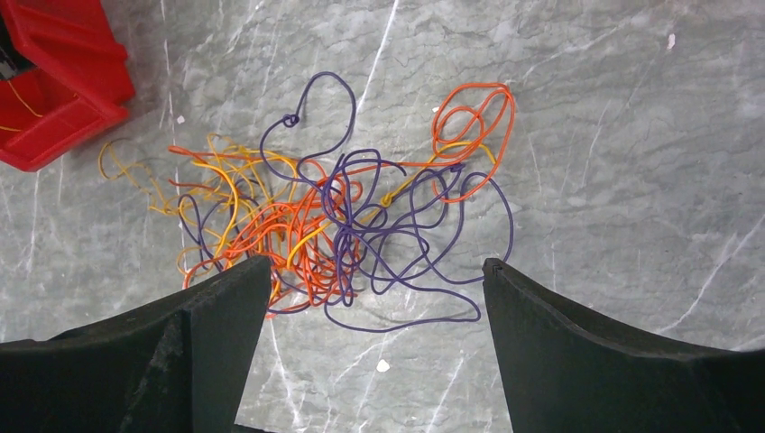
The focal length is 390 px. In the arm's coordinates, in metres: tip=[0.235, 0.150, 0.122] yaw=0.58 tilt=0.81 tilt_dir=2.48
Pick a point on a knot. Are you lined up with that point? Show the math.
Knot: pixel (290, 119)
Where the gripper would land if it went straight down: (437, 224)
Error right in the picture ≈ -0.101 m
Error up in the picture ≈ 0.070 m
Picture right, in the arm's axes = (cos(yaw), sin(yaw)) = (cos(0.58), sin(0.58)) = (0.836, 0.548)
Picture up, in the arm's axes = (-sin(yaw), cos(yaw)) = (-0.548, 0.836)
Move = error right × picture right + error up × picture up = -0.101 × (0.836, 0.548) + 0.070 × (-0.548, 0.836) = (-0.123, 0.003) m
Goal = tip + move = (0.235, 0.150) + (-0.123, 0.003) = (0.112, 0.153) m
Distance to move = √((-0.123)² + 0.003²) = 0.123 m
Lined up (within 0.02 m)? 0.123 ≥ 0.02, so no
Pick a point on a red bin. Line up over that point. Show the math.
Red bin: pixel (49, 122)
Where the gripper would land if it went straight down: (437, 224)
Error right in the picture ≈ -0.281 m
Error up in the picture ≈ 0.072 m
Picture right, in the arm's axes = (cos(yaw), sin(yaw)) = (cos(0.58), sin(0.58)) = (0.836, 0.548)
Picture up, in the arm's axes = (-sin(yaw), cos(yaw)) = (-0.548, 0.836)
Move = error right × picture right + error up × picture up = -0.281 × (0.836, 0.548) + 0.072 × (-0.548, 0.836) = (-0.274, -0.094) m
Goal = tip + move = (0.235, 0.150) + (-0.274, -0.094) = (-0.039, 0.056) m
Distance to move = √((-0.274)² + (-0.094)²) = 0.290 m
Lined up before moving (within 0.02 m)? 0.290 ≥ 0.02, so no
